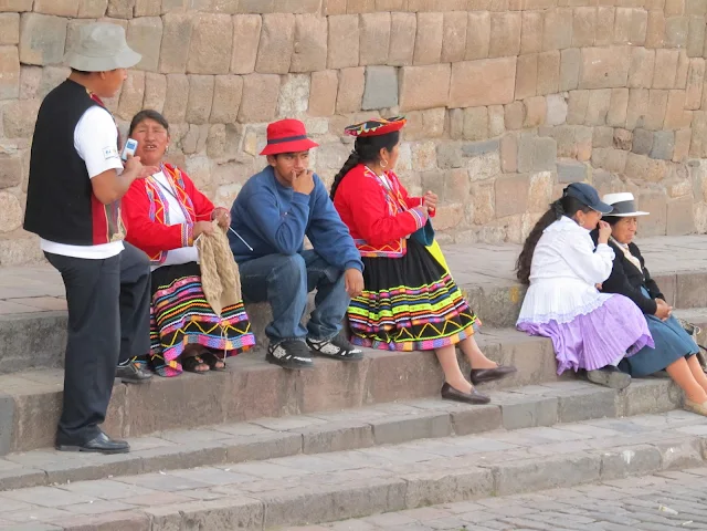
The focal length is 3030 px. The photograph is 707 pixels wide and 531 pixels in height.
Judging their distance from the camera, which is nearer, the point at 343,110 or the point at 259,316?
the point at 259,316

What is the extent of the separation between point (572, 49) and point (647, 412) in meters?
8.21

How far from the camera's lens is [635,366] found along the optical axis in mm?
18312

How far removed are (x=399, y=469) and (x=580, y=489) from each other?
1302 mm

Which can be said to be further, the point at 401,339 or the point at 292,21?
the point at 292,21

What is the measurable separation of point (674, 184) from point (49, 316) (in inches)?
558

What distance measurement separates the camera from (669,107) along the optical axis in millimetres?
27906

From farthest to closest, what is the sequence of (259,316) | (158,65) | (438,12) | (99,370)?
(438,12) → (158,65) → (259,316) → (99,370)

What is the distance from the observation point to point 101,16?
1872 centimetres

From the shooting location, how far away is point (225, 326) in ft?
49.0

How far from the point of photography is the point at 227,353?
1516 centimetres

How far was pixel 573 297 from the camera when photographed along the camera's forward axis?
59.3 ft

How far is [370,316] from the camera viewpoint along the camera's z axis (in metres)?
16.8

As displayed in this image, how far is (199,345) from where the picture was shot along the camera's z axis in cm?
1491

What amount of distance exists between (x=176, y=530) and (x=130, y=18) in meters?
7.57

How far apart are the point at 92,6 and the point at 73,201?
5745 mm

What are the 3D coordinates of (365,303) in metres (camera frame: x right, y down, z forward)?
(0.06, 0.21, 16.91)

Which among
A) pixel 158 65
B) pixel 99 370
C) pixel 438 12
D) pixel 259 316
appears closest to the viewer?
pixel 99 370

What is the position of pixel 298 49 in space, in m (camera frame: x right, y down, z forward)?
(-0.38, -1.52, 21.33)

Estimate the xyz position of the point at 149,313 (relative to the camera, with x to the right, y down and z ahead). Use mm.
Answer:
(-959, 226, 14281)

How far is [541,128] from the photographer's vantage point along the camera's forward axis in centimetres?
2552

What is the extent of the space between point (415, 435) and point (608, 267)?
294 centimetres

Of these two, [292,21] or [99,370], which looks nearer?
[99,370]
